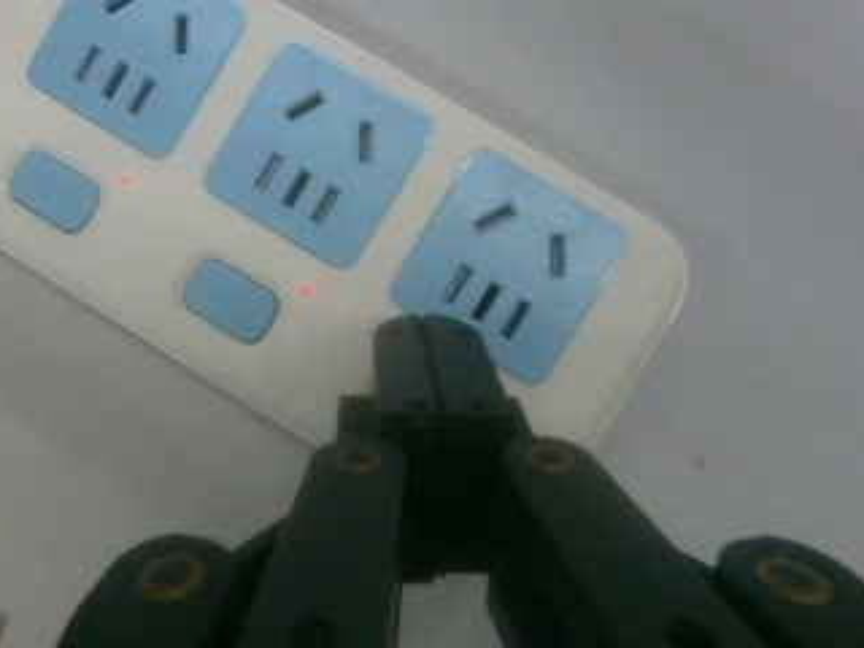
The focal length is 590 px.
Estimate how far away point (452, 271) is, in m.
0.111
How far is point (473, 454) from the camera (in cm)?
7.7
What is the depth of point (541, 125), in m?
0.139
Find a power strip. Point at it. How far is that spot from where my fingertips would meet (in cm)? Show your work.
Where the fingertips would meet: pixel (415, 358), depth ≈ 11.2 cm
Power strip: pixel (249, 190), depth ≈ 11.3 cm
Forward = object depth - fingertip depth = 11.3 - 11.2 = 0.1 cm
Right of the fingertips ≈ -3.2 cm
Down from the fingertips ≈ -3.2 cm
Total distance = sqrt(forward^2 + right^2 + down^2) = sqrt(0.1^2 + (-3.2)^2 + (-3.2)^2) = 4.5 cm
